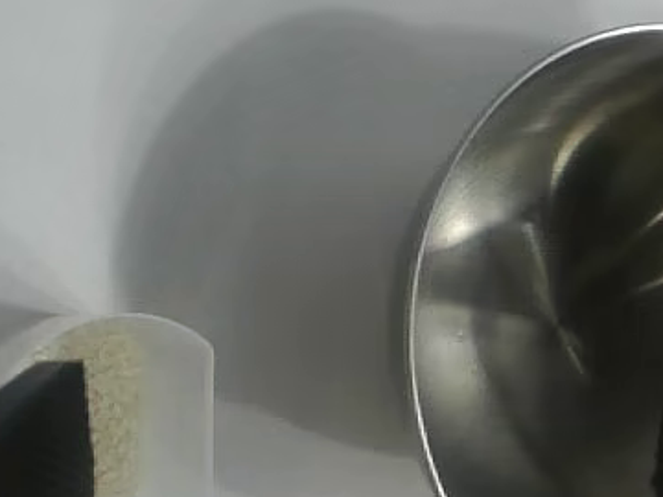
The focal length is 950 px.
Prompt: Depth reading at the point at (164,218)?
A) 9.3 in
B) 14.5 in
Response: B

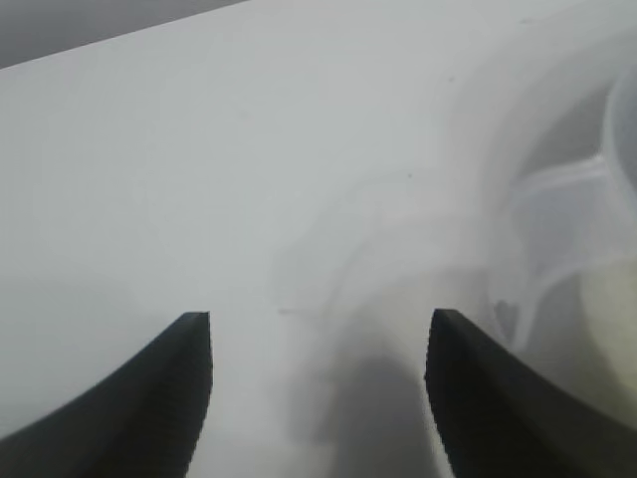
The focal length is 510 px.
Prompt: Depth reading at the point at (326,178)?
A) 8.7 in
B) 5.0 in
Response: A

